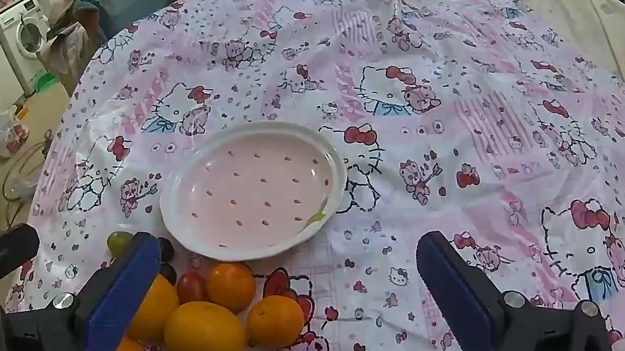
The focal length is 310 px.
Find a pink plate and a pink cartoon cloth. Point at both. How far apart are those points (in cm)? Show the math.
Pink plate: at (257, 190), depth ≈ 34.4 cm
Pink cartoon cloth: at (470, 124), depth ≈ 34.5 cm
Gap across the image ≈ 27.6 cm
Depth gap = 34.5 - 34.4 = 0.1 cm
Total distance = sqrt(gap across the image^2 + depth gap^2) = sqrt(27.6^2 + 0.1^2) = 27.6 cm
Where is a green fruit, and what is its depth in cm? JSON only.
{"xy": [114, 238], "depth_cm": 27.4}
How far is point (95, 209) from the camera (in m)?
0.32
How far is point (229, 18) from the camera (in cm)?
67.0
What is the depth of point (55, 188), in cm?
38.2
